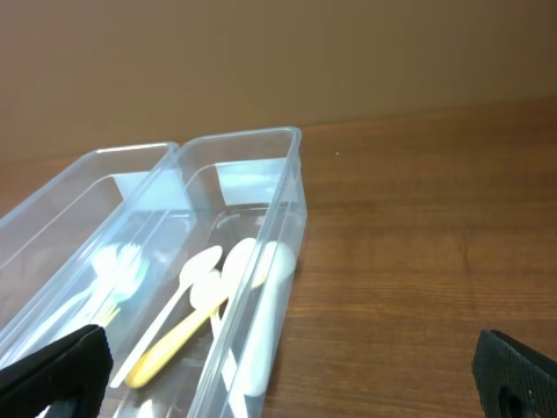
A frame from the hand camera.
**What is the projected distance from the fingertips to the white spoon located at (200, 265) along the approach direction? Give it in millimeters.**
249 mm

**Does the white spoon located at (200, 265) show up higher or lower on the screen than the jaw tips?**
higher

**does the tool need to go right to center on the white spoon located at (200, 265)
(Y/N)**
N

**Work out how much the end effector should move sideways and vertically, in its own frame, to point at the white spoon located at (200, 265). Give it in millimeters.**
left by 94 mm / down by 140 mm

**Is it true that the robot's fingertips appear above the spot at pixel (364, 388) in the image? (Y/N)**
Y

